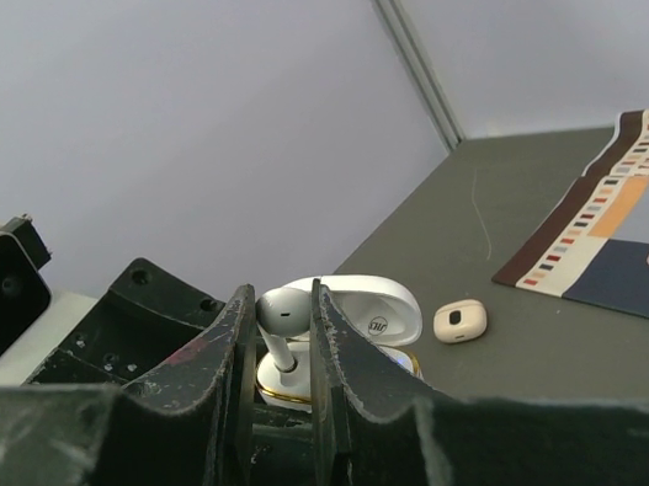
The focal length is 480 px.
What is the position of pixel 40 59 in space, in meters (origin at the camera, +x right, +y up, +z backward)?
(-0.342, 0.220, -0.552)

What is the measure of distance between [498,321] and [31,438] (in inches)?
19.97

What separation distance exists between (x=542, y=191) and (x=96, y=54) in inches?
23.34

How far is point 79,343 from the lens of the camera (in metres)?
0.185

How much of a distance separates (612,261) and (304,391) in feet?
1.407

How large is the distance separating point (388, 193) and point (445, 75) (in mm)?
226

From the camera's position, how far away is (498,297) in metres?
0.522

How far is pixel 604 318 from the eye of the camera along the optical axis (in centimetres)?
43.4

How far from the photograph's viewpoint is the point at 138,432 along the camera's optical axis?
0.040 m

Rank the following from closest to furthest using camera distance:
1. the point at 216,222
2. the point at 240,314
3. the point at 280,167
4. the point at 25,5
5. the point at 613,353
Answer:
the point at 240,314, the point at 613,353, the point at 25,5, the point at 216,222, the point at 280,167

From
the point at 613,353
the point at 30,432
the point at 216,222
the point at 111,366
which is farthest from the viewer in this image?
the point at 216,222

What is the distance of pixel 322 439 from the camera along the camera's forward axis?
0.335 ft

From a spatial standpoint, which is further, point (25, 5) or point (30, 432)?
point (25, 5)

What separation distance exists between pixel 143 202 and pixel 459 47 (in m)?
0.549

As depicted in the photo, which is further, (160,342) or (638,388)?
(638,388)

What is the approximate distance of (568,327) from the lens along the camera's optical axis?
0.445 metres

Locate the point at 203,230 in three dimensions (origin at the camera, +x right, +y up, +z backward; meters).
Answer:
(-0.173, 0.018, -0.685)

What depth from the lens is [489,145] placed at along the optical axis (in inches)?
31.68

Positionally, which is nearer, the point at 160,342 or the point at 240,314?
the point at 240,314

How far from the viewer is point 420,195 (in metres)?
0.800

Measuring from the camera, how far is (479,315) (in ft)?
1.597

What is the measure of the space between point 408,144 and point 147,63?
18.19 inches

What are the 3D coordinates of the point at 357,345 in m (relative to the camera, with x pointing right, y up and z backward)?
(0.007, -0.021, -0.098)
